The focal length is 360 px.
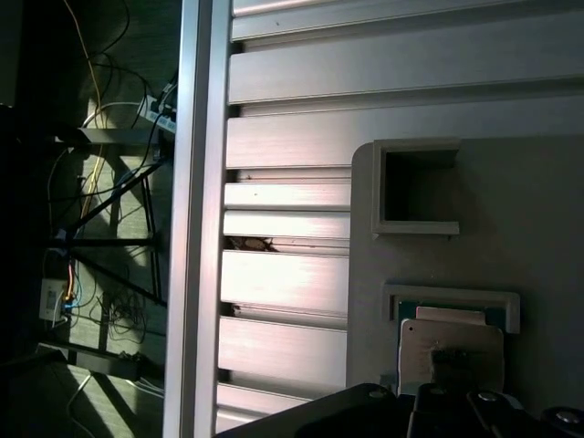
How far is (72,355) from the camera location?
1.32 m

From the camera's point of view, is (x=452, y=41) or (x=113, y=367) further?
(x=113, y=367)

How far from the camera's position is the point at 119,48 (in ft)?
4.39

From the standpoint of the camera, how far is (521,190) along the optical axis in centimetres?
18.3

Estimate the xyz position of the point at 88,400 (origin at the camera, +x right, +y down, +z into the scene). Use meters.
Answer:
(-0.765, 0.660, 1.341)

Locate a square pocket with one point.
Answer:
(415,186)

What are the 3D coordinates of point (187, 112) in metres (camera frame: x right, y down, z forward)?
(-0.078, -0.082, 0.265)

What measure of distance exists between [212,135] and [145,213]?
3.761 feet

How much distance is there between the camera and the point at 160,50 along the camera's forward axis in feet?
4.33

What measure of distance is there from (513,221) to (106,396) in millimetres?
1541

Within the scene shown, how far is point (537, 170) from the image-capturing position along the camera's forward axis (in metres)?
0.18

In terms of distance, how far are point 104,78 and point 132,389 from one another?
115.8cm

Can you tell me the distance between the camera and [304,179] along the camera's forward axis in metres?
0.23

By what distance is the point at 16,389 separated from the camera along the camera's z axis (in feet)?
4.53

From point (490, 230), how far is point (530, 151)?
45mm

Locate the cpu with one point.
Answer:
(466, 333)

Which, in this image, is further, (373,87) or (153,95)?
(153,95)

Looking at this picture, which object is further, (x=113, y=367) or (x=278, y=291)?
(x=113, y=367)

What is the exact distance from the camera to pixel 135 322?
1.29 m
